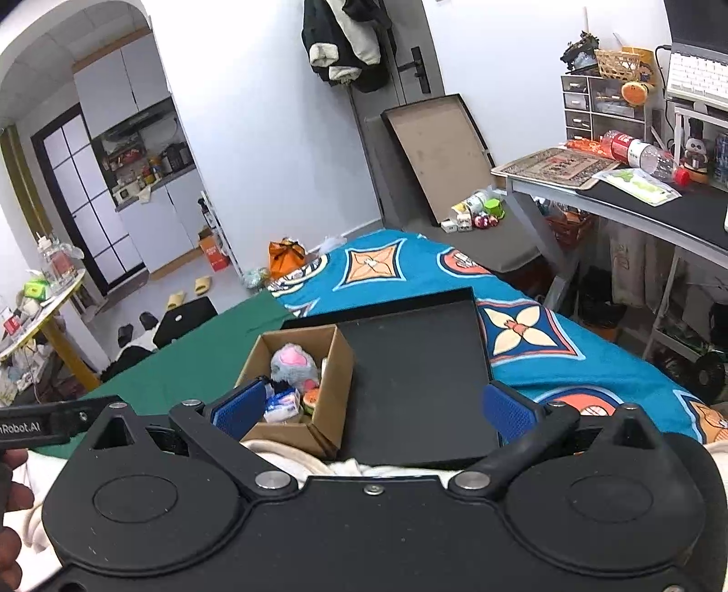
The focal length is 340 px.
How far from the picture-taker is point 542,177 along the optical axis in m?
0.51

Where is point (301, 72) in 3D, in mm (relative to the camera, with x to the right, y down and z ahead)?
(-382, -1201, 1479)

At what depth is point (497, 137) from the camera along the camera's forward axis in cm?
103.3

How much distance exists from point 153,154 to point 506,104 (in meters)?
3.00

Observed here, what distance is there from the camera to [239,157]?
154.8 centimetres

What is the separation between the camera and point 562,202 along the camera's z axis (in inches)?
19.08

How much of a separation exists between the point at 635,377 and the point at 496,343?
0.25 m

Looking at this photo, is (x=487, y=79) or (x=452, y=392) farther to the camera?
(x=487, y=79)

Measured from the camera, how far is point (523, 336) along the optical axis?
0.54 meters

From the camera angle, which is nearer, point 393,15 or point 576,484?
point 576,484

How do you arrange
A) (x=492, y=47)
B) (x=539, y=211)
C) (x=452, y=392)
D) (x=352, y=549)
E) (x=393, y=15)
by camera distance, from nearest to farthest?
(x=352, y=549) → (x=452, y=392) → (x=539, y=211) → (x=492, y=47) → (x=393, y=15)

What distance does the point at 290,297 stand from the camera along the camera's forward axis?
2.836 ft

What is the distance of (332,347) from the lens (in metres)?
0.51

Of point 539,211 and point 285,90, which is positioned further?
point 285,90

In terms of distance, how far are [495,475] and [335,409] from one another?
0.43 m

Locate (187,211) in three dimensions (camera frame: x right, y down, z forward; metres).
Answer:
(-1.579, -0.745, 2.496)

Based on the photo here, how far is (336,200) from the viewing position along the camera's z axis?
6.311ft

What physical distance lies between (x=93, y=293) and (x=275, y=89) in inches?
109.91

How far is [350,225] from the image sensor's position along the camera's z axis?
2034 mm

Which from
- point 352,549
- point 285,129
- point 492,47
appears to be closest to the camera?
point 352,549

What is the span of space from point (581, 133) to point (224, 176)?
1.60 m

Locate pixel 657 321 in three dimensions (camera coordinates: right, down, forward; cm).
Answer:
(70.5, 5.7, 62.0)

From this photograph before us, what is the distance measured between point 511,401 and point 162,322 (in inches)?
68.18
